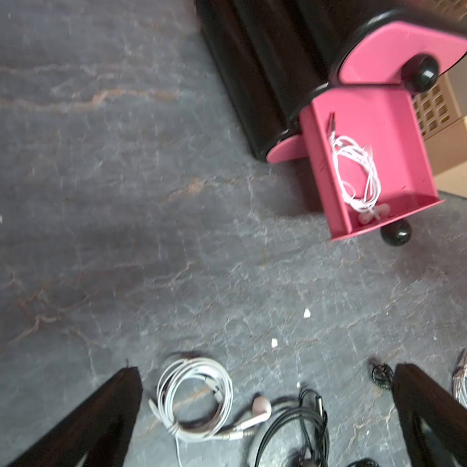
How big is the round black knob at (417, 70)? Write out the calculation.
Physical size ≈ 2.9 cm
Edges: (408, 61), (433, 86)
Size in pixels = √((433 − 408)² + (86 − 61)²) = 35 px
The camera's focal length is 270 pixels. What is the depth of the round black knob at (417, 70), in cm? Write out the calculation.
Distance from the camera = focal length × physical size / size in pixels = 270 × 2.9 / 35 = 22.4 cm
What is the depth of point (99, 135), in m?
0.24
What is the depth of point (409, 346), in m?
0.34
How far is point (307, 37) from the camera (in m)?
0.21
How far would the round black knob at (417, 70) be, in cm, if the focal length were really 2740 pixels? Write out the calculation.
Distance from the camera = focal length × physical size / size in pixels = 2740 × 2.9 / 35 = 227.0 cm
